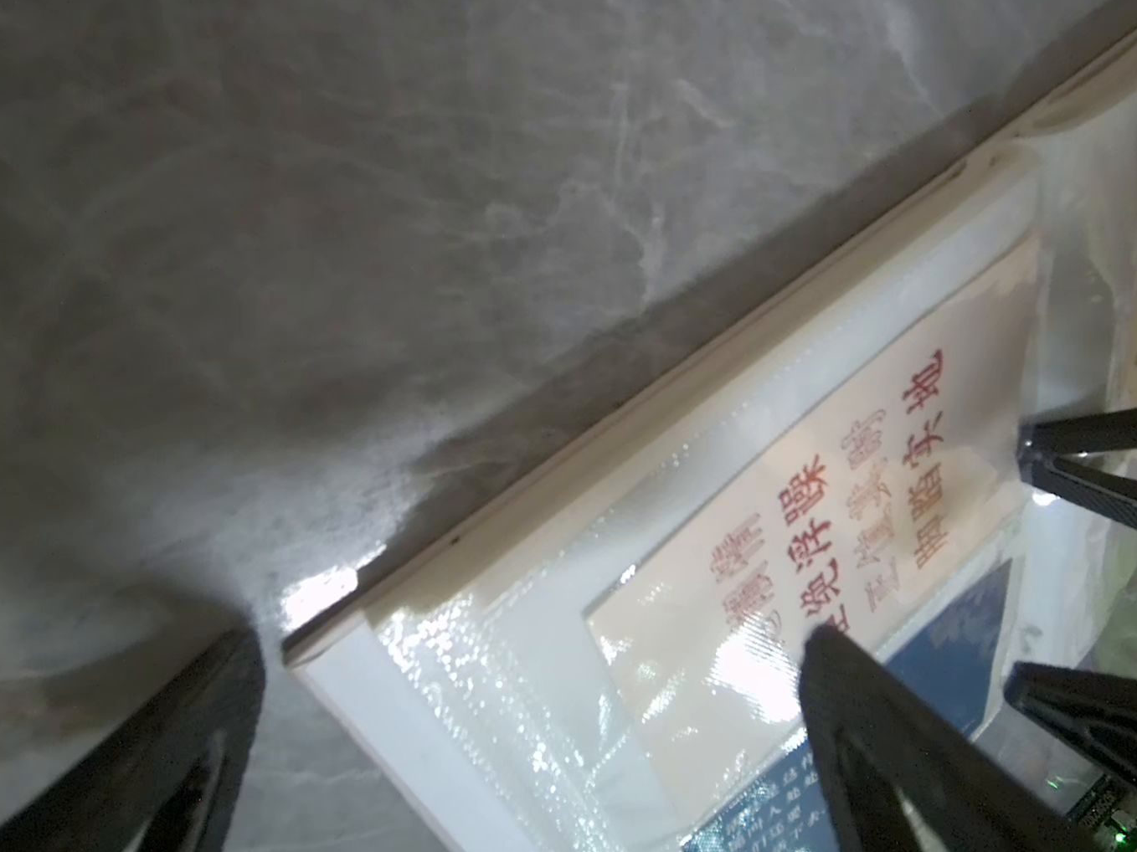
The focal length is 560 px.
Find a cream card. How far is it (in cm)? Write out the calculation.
Position in the image: (838, 531)
Edges: (638, 723), (1028, 338)
Size in the image = √((1028 − 638)² + (723 − 338)²) = 548 px
Real size ≈ 15.4 cm
Depth = focal length × real size / size in the image = 560 × 15.4 / 548 = 15.7 cm
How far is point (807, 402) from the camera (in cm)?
13.7
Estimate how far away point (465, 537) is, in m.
0.108
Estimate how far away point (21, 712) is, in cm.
8.3
